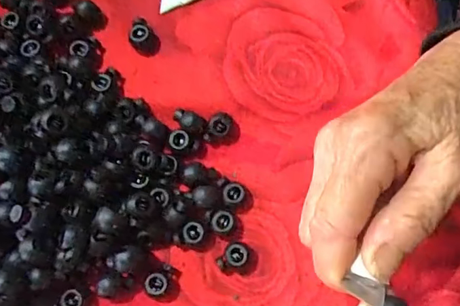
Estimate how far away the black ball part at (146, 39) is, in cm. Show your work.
Edge pixels: (131, 23), (158, 52)
Real size ~ 2.4 cm
Size in pixels = sqrt((158 - 131)**2 + (52 - 23)**2) = 40 px
Focal length ~ 480 px
Depth = focal length * real size / size in pixels = 480 * 2.4 / 40 = 28.8 cm
